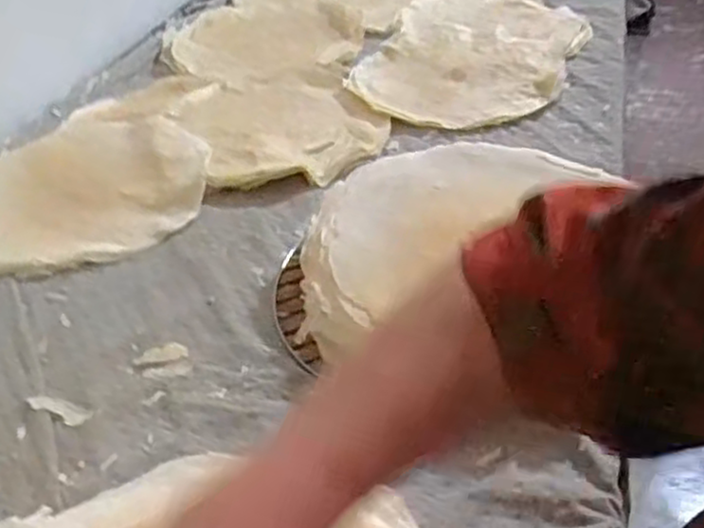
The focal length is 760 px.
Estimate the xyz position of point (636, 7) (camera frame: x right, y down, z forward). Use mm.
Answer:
(948, -857, 2488)

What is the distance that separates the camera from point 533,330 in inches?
13.64

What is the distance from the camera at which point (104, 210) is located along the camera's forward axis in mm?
1126

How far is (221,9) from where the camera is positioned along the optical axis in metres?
1.634

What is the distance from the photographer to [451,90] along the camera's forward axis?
1325 millimetres

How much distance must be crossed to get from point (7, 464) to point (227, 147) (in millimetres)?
584

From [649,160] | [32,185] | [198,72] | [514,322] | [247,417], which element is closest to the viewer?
[514,322]

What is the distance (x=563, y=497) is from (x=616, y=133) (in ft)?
2.224

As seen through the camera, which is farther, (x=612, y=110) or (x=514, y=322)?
(x=612, y=110)

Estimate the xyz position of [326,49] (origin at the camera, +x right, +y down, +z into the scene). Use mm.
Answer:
(-50, -418, 1470)

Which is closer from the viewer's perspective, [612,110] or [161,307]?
[161,307]

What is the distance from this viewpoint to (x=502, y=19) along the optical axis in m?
1.462

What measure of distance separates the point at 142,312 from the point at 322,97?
0.569m

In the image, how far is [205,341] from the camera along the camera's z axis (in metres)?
0.909

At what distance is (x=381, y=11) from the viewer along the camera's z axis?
1.571 m

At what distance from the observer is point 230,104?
132.7 centimetres

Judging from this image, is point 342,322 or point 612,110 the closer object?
point 342,322

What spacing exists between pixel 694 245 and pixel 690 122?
231.0cm

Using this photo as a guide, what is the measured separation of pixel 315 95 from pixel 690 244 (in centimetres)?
110.6

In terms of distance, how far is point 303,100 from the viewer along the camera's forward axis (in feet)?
4.374

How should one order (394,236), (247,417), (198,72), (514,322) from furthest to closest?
(198,72) → (394,236) → (247,417) → (514,322)

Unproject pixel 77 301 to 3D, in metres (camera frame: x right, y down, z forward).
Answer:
(-0.351, 0.048, 0.976)

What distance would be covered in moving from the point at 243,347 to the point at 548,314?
0.589 m
